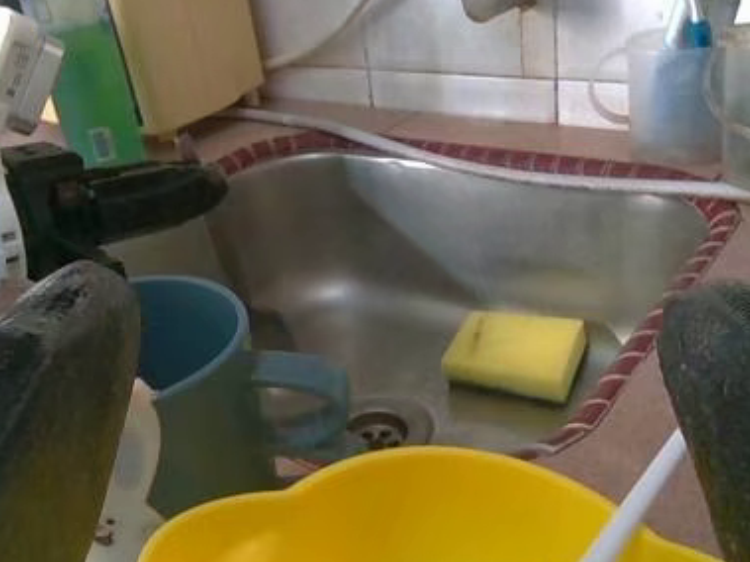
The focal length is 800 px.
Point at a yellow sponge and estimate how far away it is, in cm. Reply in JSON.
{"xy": [511, 353], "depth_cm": 59.1}
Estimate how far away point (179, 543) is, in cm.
18.3
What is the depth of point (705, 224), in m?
0.472
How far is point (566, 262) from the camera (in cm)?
59.4
